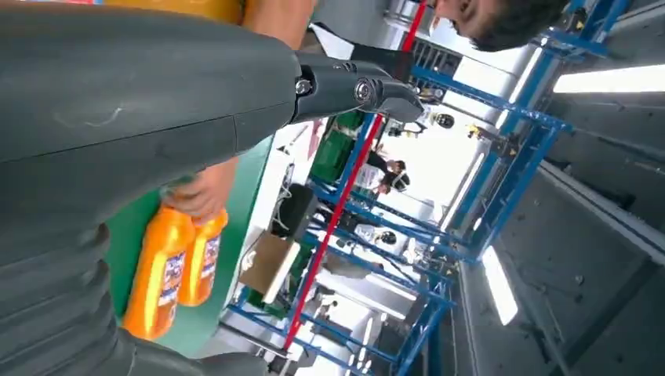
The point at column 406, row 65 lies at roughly 1.72 m from the camera.
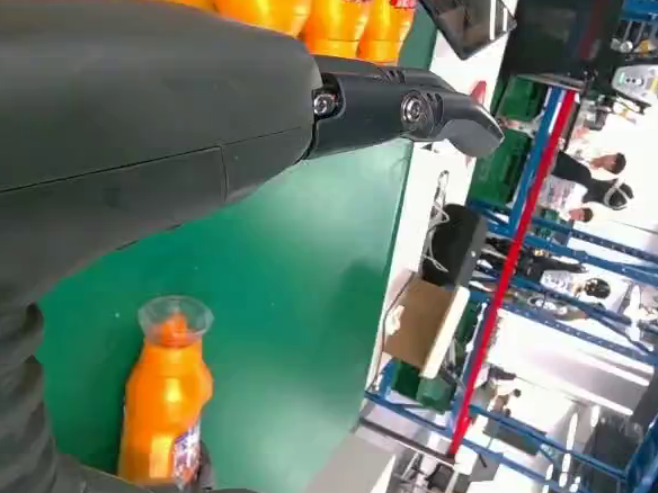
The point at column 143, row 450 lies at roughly 0.44 m from the camera.
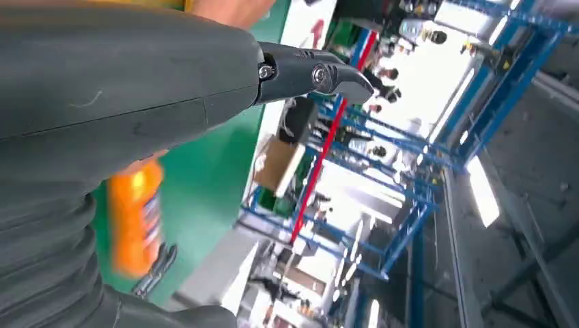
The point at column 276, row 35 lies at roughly 0.85 m from the camera.
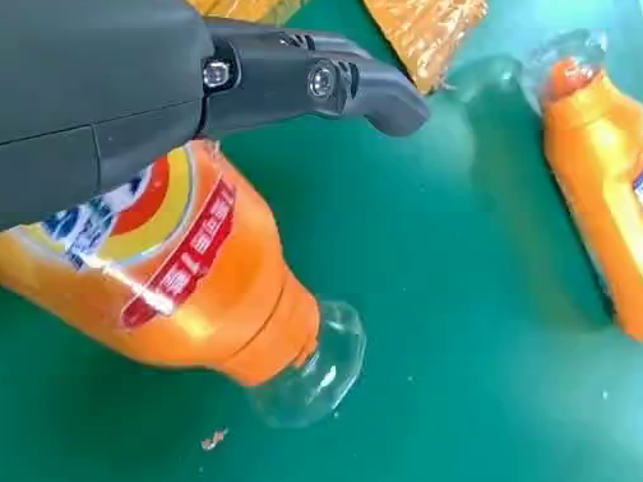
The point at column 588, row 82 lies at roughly 0.44 m from the camera.
